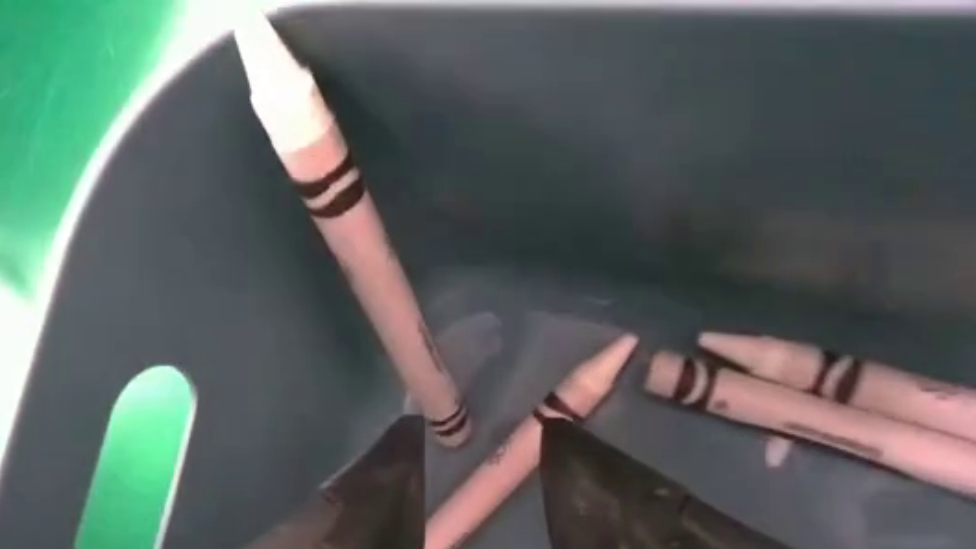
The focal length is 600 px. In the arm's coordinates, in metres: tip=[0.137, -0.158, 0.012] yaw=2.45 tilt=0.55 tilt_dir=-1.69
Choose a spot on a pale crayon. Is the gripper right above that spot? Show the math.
Pale crayon: pixel (485, 485)
Where the gripper would land: (504, 437)
Gap right in the picture ≈ -0.004 m
Gap up in the picture ≈ -0.010 m
Picture right, in the arm's axes = (cos(yaw), sin(yaw)) = (cos(2.45), sin(2.45)) = (-0.770, 0.638)
Picture up, in the arm's axes = (-sin(yaw), cos(yaw)) = (-0.638, -0.770)
Move = gap right · picture right + gap up · picture up = -0.004 · (-0.770, 0.638) + (-0.010) · (-0.638, -0.770) = (0.009, 0.005) m
Goal = tip + move = (0.137, -0.158) + (0.009, 0.005) = (0.146, -0.153) m
Distance to move = √(0.009² + 0.005²) = 0.010 m
Lined up (within 0.02 m)? 0.010 < 0.02, so yes
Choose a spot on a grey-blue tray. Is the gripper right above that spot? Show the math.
Grey-blue tray: pixel (259, 333)
Where the gripper would land: (504, 437)
Gap right in the picture ≈ -0.038 m
Gap up in the picture ≈ 0.021 m
Picture right, in the arm's axes = (cos(yaw), sin(yaw)) = (cos(2.45), sin(2.45)) = (-0.770, 0.638)
Picture up, in the arm's axes = (-sin(yaw), cos(yaw)) = (-0.638, -0.770)
Move = gap right · picture right + gap up · picture up = -0.038 · (-0.770, 0.638) + 0.021 · (-0.638, -0.770) = (0.016, -0.040) m
Goal = tip + move = (0.137, -0.158) + (0.016, -0.040) = (0.153, -0.198) m
Distance to move = √(0.016² + (-0.040)²) = 0.043 m
Lined up (within 0.02 m)? 0.043 ≥ 0.02, so no
